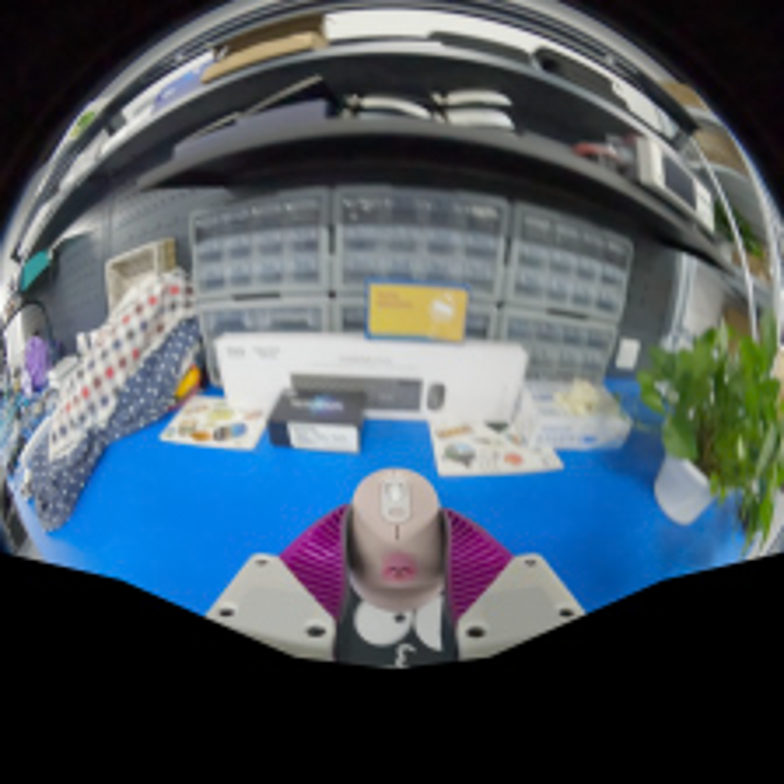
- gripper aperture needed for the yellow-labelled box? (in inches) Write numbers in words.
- three inches
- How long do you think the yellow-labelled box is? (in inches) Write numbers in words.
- six inches
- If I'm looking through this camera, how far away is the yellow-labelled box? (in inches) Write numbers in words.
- eighteen inches
